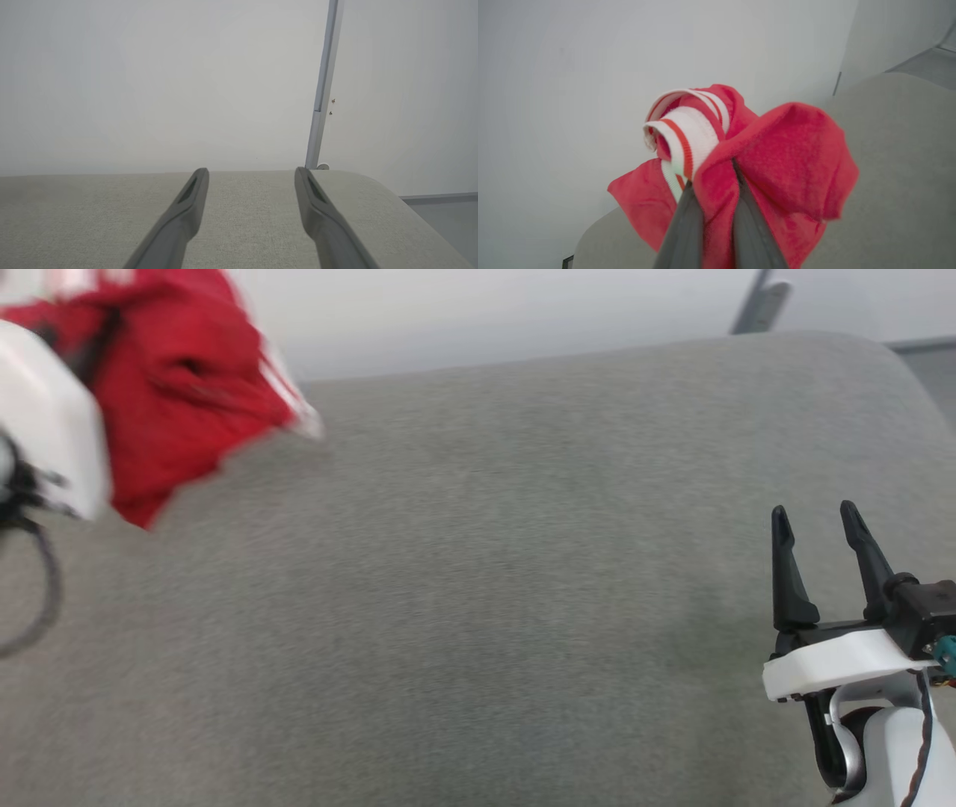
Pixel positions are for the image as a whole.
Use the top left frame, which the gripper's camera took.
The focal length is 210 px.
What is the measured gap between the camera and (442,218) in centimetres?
80.4

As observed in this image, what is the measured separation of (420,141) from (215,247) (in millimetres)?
798

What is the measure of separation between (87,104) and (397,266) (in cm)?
69.7

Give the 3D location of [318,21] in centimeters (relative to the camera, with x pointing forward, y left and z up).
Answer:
(51.7, -19.4, 27.6)

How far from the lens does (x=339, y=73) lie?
1.977ft

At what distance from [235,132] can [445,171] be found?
0.832 m

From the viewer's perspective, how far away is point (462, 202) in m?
0.890

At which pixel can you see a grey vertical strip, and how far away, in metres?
[324, 77], 0.590 metres

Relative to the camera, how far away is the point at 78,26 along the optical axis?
0.483 metres

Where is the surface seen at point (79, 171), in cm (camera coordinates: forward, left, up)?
(61.3, 44.8, -10.3)

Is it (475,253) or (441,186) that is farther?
(441,186)

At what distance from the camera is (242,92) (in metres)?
0.567

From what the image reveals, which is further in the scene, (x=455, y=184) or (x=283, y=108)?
(x=455, y=184)

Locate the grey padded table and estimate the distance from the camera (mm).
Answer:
(251, 224), 322 mm

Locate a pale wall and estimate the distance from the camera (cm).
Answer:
(144, 68), 52.7 cm

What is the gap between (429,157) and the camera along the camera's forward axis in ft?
2.431

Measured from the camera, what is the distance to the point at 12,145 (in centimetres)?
57.4

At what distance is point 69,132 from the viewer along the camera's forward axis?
0.573 meters

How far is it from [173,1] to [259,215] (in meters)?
0.480

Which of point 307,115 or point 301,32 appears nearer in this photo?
point 301,32
